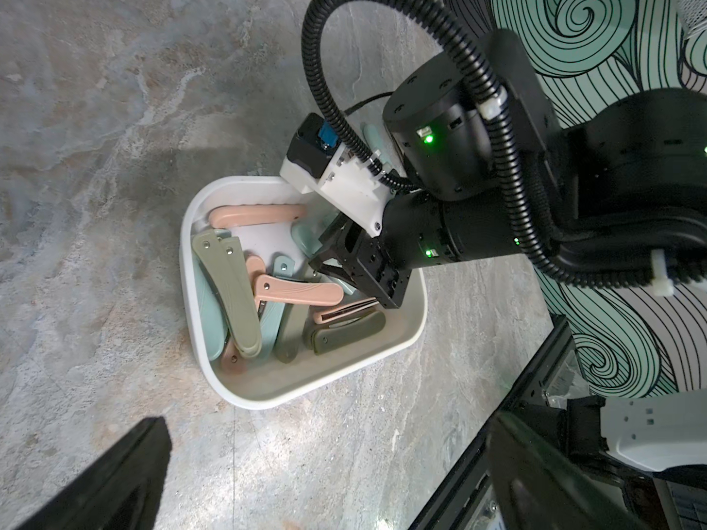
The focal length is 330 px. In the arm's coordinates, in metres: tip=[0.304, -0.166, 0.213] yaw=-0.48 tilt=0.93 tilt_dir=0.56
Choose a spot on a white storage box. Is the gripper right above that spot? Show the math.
White storage box: pixel (271, 381)
Going straight down, the gripper lands at: (178, 380)
Error right in the image ≈ 0.068 m
Error up in the image ≈ -0.002 m
Image right, in the arm's axes = (cos(yaw), sin(yaw)) = (cos(-0.48), sin(-0.48)) = (0.887, -0.462)
Image up, in the arm's axes = (-sin(yaw), cos(yaw)) = (0.462, 0.887)
Move = error right · image right + error up · image up = 0.068 · (0.887, -0.462) + (-0.002) · (0.462, 0.887) = (0.059, -0.033) m
Goal = tip + move = (0.304, -0.166) + (0.059, -0.033) = (0.363, -0.199) m
Distance to move = √(0.059² + (-0.033)²) = 0.068 m
Lined up (within 0.02 m)? 0.068 ≥ 0.02, so no
